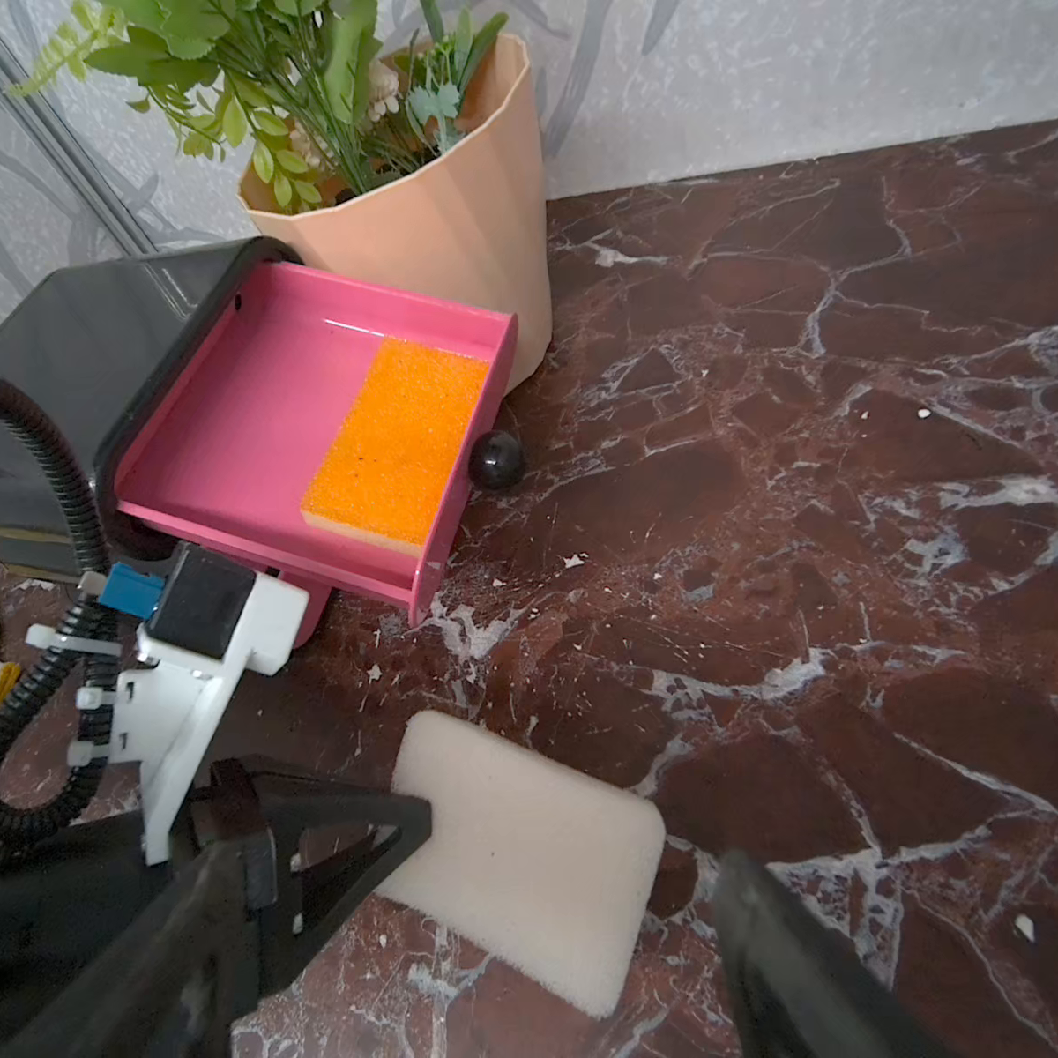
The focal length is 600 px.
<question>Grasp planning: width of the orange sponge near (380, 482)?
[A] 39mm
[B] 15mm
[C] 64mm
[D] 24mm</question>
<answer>[C]</answer>
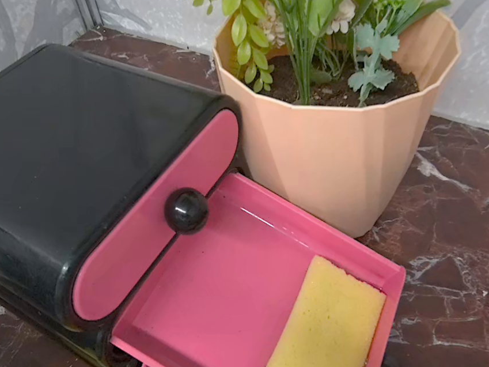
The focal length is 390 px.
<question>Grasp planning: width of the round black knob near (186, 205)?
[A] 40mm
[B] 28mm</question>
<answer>[B]</answer>
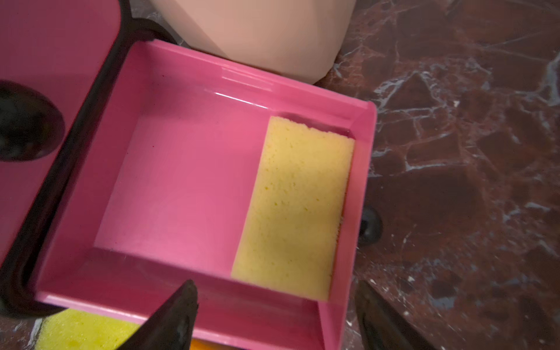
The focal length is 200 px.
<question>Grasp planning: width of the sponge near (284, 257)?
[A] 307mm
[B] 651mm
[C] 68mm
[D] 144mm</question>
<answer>[C]</answer>
